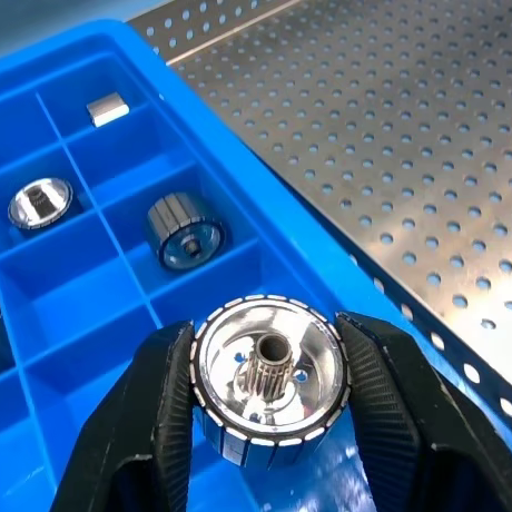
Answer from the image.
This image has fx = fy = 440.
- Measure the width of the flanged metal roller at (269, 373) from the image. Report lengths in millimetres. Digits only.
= 33
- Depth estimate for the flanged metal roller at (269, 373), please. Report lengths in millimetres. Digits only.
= 90
